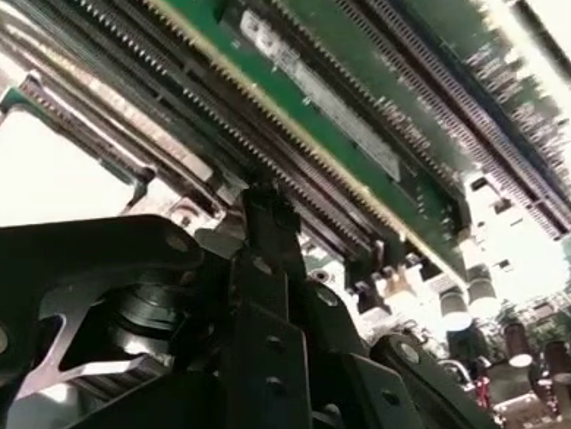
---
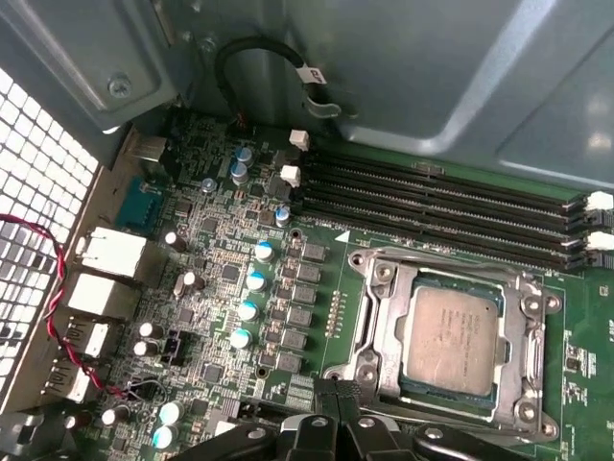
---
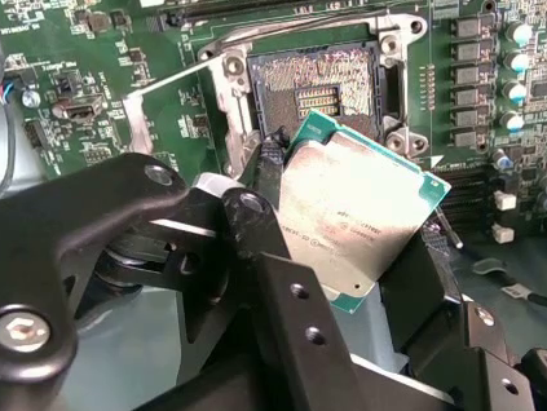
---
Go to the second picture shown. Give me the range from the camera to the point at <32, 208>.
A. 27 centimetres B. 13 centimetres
B
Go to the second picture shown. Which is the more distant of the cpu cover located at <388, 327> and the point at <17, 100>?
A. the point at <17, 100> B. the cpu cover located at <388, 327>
B
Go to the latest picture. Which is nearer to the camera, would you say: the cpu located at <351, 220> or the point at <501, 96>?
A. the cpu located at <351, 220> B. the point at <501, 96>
A
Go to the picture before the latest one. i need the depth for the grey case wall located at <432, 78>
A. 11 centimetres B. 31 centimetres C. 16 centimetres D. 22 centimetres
C
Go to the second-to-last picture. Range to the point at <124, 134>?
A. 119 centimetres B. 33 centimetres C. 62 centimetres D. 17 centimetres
D
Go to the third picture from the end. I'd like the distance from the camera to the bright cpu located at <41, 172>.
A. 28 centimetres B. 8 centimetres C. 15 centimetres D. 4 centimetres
C
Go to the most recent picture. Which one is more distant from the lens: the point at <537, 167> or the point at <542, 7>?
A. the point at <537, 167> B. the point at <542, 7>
A
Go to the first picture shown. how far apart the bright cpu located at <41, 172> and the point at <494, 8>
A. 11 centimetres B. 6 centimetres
A
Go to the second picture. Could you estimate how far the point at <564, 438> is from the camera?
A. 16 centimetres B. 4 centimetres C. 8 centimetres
A
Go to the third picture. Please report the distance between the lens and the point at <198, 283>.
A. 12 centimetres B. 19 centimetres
A
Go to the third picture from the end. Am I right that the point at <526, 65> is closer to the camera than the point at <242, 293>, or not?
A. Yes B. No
B
